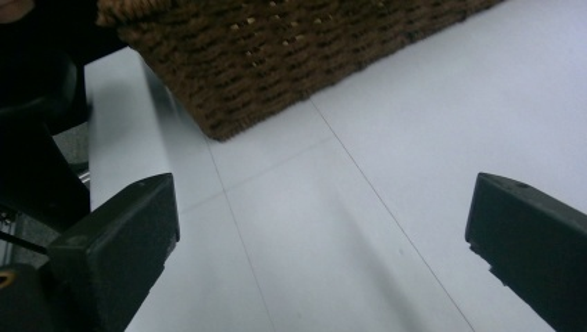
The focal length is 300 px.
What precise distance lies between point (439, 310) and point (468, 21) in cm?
24.2

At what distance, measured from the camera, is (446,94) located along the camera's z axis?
0.739 feet

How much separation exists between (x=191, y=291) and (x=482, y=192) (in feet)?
0.565

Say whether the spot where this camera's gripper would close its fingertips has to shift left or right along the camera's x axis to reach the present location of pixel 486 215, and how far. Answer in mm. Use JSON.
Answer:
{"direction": "right", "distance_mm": 45}

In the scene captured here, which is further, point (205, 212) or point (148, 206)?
point (205, 212)

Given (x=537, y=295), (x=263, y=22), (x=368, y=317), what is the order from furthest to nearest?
(x=263, y=22) → (x=368, y=317) → (x=537, y=295)

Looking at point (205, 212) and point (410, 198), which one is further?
point (205, 212)

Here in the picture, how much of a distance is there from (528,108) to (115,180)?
0.318m

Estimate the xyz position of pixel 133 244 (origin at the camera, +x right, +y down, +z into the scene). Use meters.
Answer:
(-0.036, 0.018, 0.068)

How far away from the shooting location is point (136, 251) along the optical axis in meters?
0.069

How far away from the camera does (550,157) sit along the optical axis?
0.184m

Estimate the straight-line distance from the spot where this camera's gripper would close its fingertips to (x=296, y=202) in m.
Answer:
0.094

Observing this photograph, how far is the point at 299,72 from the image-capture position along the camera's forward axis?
0.227 metres

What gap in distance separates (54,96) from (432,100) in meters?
0.296

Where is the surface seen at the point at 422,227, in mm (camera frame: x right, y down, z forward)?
(77, 37, 178)

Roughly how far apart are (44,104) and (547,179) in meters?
0.354

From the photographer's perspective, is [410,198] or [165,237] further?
[410,198]

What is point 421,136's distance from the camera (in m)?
0.211

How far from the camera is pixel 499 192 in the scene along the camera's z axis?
7.8 centimetres

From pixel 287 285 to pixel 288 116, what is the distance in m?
0.131

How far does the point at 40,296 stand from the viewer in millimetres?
50

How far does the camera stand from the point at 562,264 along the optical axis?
0.209 ft

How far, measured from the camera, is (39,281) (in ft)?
0.171

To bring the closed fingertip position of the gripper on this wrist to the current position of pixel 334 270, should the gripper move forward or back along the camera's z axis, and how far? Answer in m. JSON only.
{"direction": "forward", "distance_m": 0.064}

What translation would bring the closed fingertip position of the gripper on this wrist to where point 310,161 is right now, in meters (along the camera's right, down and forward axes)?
(0.004, -0.010, 0.108)

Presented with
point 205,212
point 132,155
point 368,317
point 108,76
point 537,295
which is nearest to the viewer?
point 537,295

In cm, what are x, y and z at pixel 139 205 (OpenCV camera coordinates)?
(-3.7, 1.0, 7.2)
